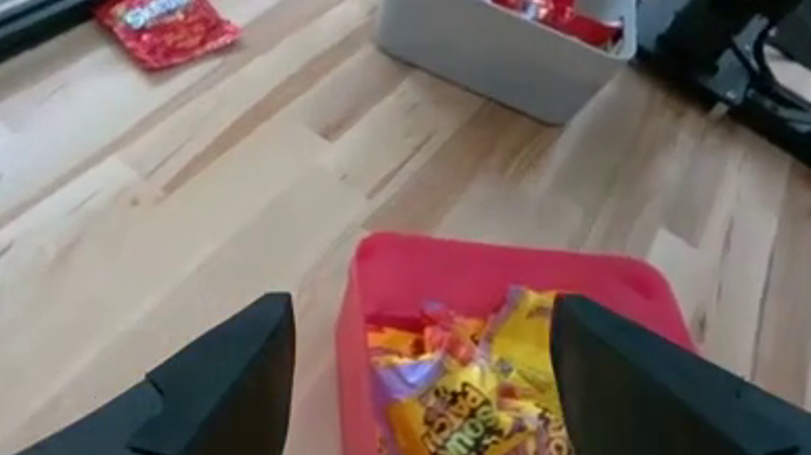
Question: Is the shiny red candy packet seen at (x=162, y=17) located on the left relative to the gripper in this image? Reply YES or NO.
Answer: YES.

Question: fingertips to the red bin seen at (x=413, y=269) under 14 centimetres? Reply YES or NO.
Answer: NO.

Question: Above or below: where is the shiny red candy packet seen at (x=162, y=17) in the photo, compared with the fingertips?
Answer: The shiny red candy packet seen at (x=162, y=17) appears above the fingertips in the photo.

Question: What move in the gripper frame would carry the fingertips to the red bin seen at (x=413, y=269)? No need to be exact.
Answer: Right by 1 centimetre, then down by 10 centimetres, then forward by 23 centimetres.

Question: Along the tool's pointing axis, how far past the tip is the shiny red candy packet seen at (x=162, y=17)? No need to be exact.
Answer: Roughly 40 centimetres.

